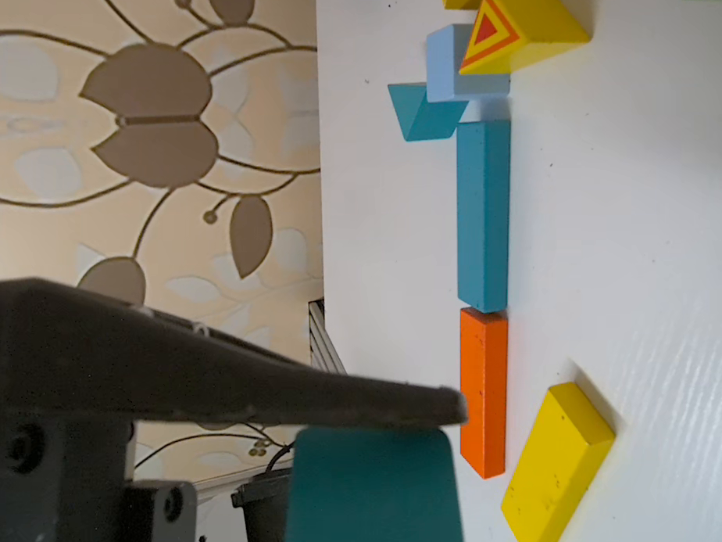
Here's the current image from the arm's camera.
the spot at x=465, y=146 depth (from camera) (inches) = 10.0
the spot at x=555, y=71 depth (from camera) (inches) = 8.1
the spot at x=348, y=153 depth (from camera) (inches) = 17.5
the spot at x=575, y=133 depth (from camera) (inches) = 7.9
